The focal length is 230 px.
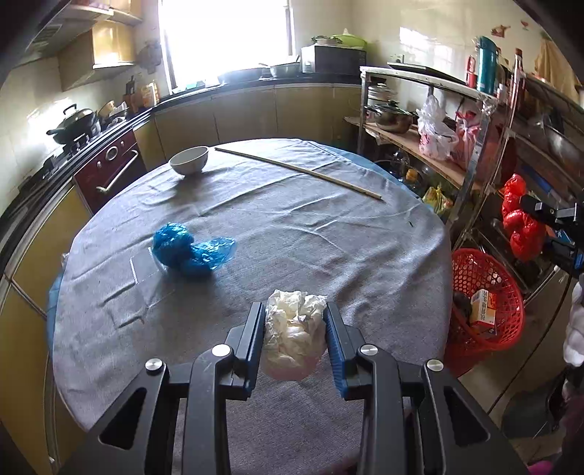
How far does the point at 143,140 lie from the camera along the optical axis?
1.017 metres

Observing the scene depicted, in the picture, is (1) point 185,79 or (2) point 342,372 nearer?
(2) point 342,372

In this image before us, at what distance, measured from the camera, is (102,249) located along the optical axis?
0.373 metres

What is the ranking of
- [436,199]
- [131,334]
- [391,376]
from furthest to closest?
[436,199]
[131,334]
[391,376]

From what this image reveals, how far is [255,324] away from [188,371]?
38mm

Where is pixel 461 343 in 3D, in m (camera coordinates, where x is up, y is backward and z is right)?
(-0.170, -0.297, 0.313)

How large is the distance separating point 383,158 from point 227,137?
105.3 centimetres

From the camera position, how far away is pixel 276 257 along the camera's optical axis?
13.27 inches

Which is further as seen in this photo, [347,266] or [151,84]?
[151,84]

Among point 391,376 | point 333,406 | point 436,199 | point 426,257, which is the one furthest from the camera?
point 436,199

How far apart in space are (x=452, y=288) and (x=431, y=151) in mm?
590

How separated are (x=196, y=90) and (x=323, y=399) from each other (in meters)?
2.154

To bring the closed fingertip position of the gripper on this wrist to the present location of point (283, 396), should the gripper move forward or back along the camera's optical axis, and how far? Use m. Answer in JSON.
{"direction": "forward", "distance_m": 0.071}

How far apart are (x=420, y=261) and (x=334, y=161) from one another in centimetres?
36.5

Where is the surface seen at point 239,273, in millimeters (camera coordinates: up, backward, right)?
(-33, -320, -76)

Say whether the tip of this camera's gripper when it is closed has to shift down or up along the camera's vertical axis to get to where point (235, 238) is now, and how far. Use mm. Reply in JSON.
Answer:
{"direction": "up", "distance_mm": 56}

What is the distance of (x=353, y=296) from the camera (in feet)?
0.928

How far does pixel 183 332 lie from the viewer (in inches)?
10.02

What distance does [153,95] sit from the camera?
1290 millimetres

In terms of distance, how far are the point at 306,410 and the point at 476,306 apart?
41.3 centimetres

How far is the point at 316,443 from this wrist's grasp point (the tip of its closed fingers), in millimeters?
163

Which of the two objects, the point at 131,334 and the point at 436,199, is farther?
the point at 436,199

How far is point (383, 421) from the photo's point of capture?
45 millimetres

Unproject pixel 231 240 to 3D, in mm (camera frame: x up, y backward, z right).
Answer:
(14, -313, -85)

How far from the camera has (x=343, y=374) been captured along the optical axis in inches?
2.78

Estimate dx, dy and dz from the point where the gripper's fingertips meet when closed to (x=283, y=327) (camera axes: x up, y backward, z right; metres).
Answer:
(-0.002, 0.027, -0.004)

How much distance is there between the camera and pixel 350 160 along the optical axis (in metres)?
0.567
